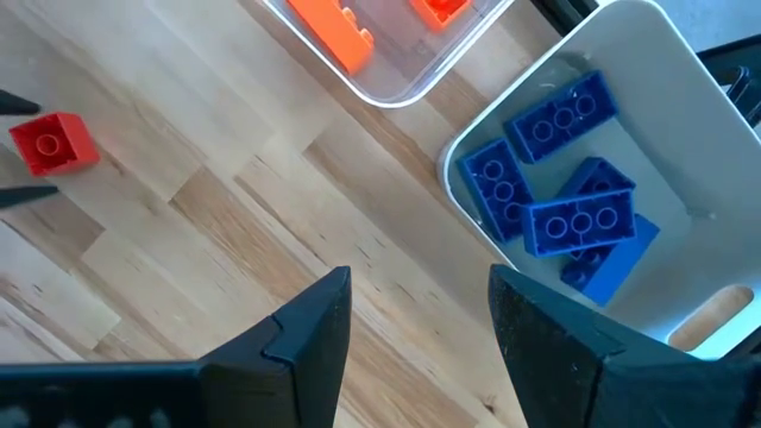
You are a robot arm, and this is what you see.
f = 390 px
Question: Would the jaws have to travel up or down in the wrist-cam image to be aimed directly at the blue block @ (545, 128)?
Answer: up

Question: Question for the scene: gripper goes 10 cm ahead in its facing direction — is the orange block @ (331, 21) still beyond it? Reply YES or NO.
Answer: YES

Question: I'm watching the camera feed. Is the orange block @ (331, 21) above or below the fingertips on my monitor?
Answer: above

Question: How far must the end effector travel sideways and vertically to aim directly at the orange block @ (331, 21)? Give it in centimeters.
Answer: left by 4 cm, up by 8 cm

